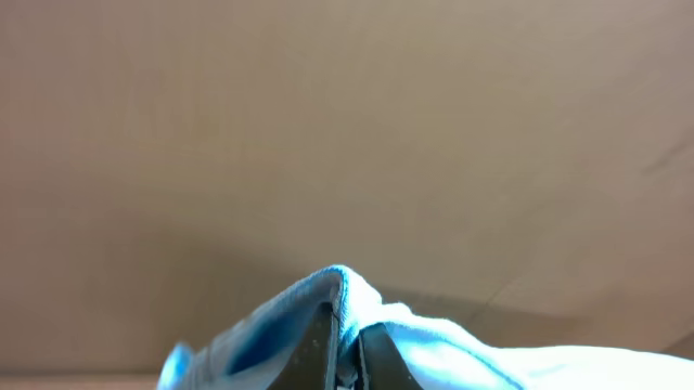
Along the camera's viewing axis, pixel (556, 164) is 39.1 centimetres out.
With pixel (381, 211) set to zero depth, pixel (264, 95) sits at -10.5 centimetres.
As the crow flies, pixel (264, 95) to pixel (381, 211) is 17.8 centimetres.
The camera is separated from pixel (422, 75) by 29.7 centimetres.
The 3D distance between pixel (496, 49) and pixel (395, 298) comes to 34.9 centimetres.
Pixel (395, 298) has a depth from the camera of 50.7 centimetres.
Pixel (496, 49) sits 29.4 centimetres from the camera.
